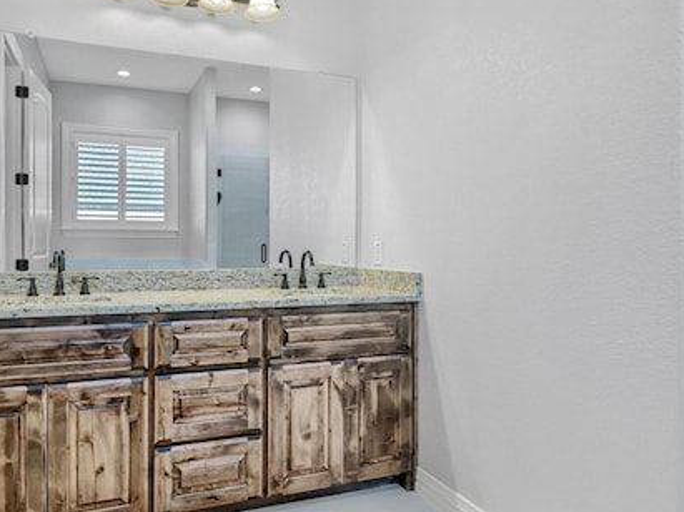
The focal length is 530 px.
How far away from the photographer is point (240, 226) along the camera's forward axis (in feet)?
8.53

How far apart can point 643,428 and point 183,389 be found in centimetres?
145

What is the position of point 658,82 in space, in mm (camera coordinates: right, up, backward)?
(813, 455, -1491)

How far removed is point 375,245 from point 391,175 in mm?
362

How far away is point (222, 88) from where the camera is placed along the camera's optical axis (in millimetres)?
2537

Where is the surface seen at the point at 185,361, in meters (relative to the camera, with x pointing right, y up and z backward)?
(-0.59, -0.40, -1.92)

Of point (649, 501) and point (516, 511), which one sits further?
point (516, 511)

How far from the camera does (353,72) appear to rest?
2.82m

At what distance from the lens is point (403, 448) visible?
2388mm

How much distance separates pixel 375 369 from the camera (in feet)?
7.63

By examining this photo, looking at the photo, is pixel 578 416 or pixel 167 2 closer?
pixel 578 416

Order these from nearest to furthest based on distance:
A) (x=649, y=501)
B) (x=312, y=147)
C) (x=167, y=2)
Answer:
(x=649, y=501) → (x=167, y=2) → (x=312, y=147)

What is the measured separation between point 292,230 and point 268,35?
99 cm

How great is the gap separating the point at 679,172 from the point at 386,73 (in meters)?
1.50

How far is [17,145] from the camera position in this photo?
211cm

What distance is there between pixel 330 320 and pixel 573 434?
945 millimetres

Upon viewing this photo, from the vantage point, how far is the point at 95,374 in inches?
69.6

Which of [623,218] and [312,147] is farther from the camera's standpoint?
[312,147]

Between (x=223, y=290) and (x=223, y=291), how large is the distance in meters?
0.08

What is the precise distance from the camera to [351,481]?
2.26 metres

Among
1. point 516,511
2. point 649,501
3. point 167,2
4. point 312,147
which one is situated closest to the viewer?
point 649,501

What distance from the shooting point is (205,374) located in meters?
1.96

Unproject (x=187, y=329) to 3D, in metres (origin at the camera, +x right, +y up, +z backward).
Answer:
(-0.59, -0.28, -1.92)
